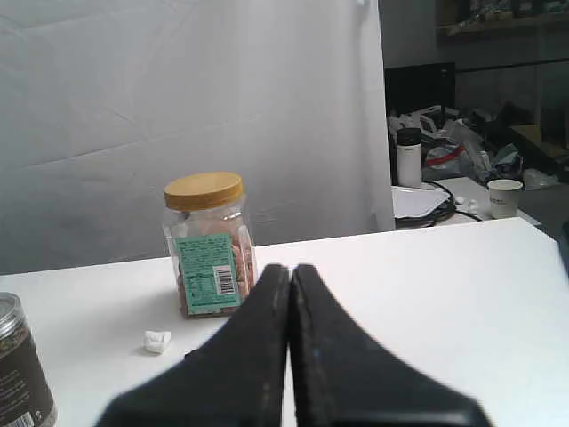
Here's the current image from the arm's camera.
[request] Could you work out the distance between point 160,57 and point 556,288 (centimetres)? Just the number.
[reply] 78.3
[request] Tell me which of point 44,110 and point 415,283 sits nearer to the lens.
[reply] point 415,283
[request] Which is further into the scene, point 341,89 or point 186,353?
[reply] point 341,89
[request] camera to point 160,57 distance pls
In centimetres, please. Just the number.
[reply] 88.8
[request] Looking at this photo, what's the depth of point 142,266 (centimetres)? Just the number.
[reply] 70.7
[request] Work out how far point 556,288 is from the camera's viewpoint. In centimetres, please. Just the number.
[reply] 54.1
